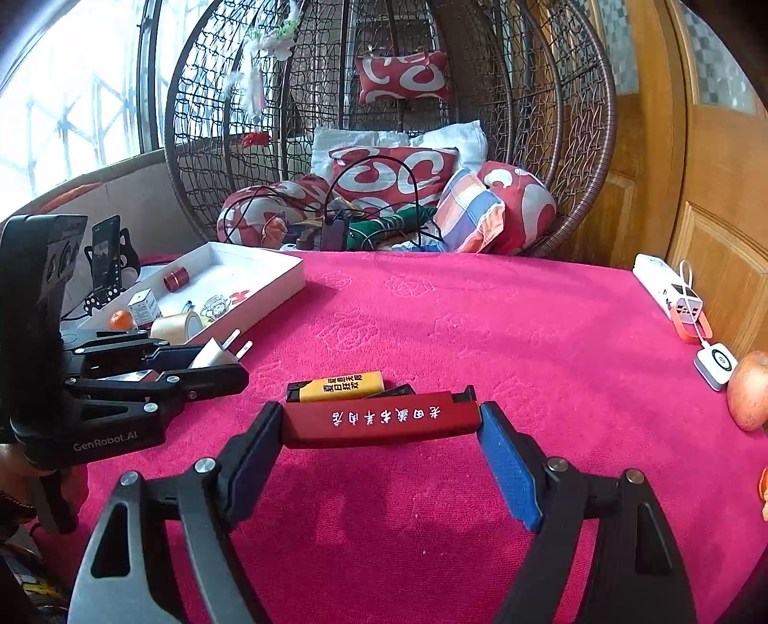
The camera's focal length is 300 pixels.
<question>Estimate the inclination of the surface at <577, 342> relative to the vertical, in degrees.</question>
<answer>90 degrees</answer>
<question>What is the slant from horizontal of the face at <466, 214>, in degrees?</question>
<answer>58 degrees</answer>
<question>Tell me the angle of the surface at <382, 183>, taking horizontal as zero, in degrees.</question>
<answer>55 degrees</answer>
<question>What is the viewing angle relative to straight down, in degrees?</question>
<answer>56 degrees</answer>
